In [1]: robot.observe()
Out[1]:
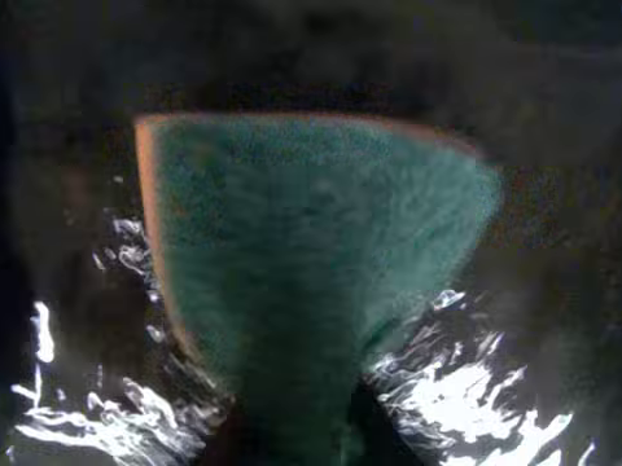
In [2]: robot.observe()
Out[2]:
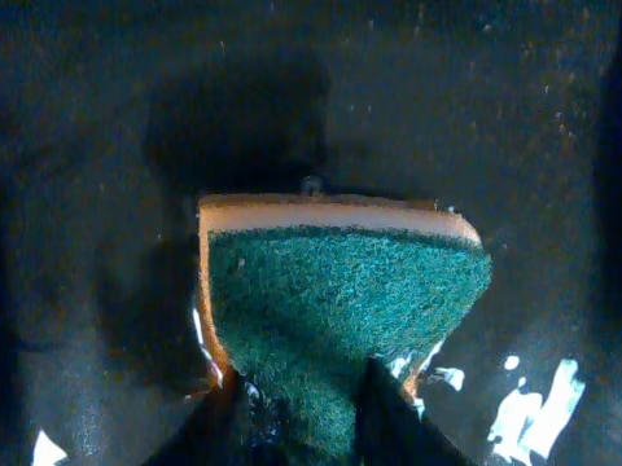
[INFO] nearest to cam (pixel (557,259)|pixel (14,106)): Pixel (14,106)
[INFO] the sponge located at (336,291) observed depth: 78 mm
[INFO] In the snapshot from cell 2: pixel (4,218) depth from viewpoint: 91 mm
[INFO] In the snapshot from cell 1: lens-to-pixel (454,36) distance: 84 mm
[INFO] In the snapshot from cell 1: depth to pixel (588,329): 102 mm
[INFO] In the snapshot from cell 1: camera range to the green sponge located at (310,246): 86 mm
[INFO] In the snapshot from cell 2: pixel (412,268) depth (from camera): 79 mm
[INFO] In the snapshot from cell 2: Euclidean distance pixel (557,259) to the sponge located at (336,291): 67 mm
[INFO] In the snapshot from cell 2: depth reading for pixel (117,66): 87 mm
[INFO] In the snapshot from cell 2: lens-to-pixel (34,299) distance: 95 mm
